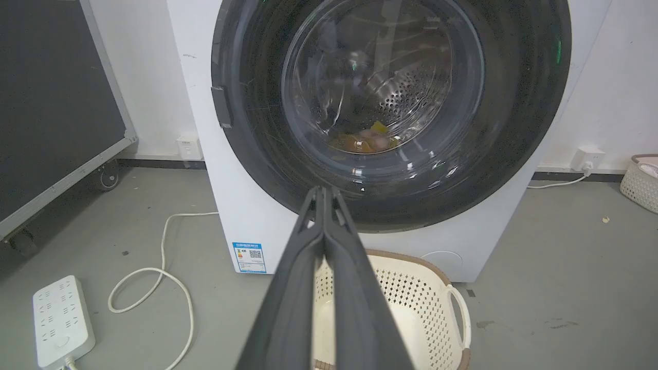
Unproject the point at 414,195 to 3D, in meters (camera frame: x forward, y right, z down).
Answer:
(0.450, 0.155, 0.029)

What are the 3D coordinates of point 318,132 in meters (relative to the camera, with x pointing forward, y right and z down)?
(0.467, -0.015, -0.086)

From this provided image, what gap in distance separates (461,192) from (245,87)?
1.300 feet

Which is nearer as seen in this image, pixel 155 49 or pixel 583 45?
pixel 583 45

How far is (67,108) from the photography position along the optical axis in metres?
0.77

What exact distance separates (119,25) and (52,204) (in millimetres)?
740

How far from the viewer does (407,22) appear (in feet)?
1.18

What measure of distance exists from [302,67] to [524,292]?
0.77 meters

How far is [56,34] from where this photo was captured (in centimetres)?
70.8

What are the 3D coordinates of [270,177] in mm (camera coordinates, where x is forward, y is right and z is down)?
(447, -101, -4)

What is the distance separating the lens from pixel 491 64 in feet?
1.13

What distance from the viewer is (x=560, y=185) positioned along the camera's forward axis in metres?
1.04

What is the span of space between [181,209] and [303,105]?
72.8 cm

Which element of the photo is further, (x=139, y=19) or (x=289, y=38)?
(x=139, y=19)

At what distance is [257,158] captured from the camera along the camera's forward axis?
431 mm

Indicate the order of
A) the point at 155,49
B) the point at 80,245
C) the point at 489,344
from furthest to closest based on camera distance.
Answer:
the point at 155,49
the point at 80,245
the point at 489,344

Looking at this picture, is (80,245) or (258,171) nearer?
(258,171)

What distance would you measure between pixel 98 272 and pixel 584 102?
67.83 inches

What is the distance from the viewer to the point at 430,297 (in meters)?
0.54

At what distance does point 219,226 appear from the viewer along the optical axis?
0.84 m

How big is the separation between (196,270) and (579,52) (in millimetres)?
922

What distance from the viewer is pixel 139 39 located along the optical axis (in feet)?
2.85

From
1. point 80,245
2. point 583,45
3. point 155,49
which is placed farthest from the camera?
point 155,49
